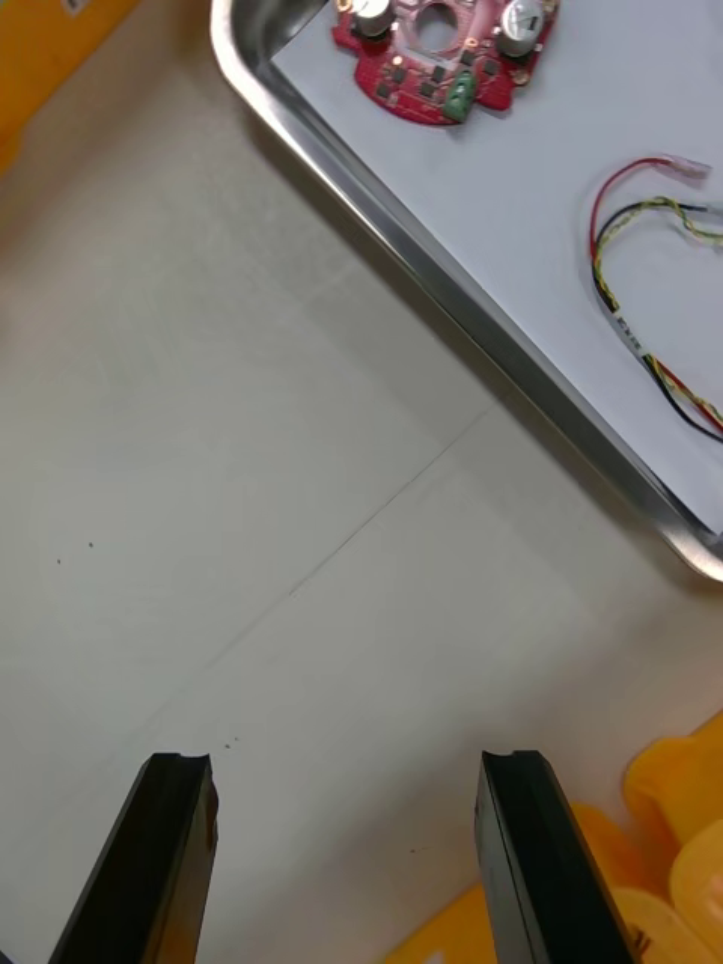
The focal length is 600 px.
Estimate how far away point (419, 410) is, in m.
0.280
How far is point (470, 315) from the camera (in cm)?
27.3
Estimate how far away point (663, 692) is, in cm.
28.9
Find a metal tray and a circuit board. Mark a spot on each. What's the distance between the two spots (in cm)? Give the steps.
Metal tray: pixel (244, 41), depth ≈ 26.1 cm
Circuit board: pixel (490, 51), depth ≈ 25.1 cm
Difference in the image plane ≈ 10.7 cm
Depth difference = 26.1 - 25.1 = 1.0 cm
Distance = √(difference in the image plane² + depth difference²) = √(10.7² + 1.0²) = 10.7 cm
